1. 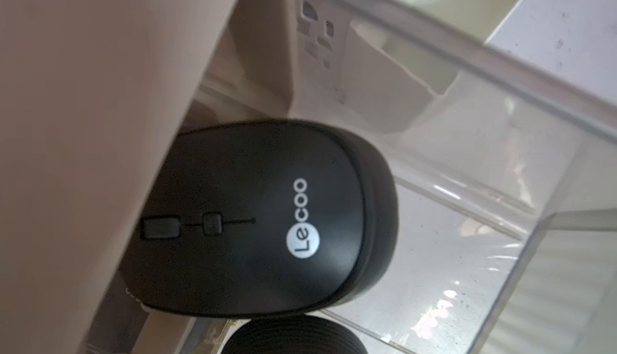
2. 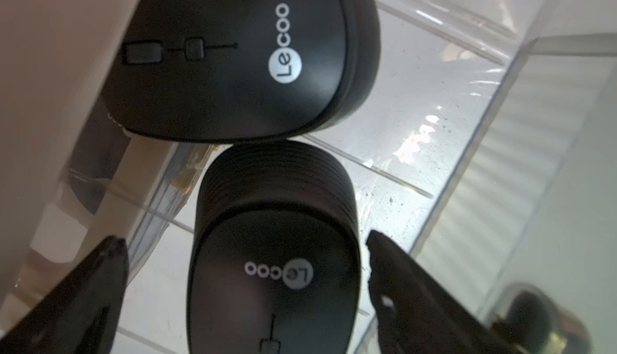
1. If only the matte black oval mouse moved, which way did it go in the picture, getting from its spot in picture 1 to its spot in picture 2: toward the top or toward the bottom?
Toward the top
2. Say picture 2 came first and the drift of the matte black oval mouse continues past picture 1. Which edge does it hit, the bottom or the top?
The bottom
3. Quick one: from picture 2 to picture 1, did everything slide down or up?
Down
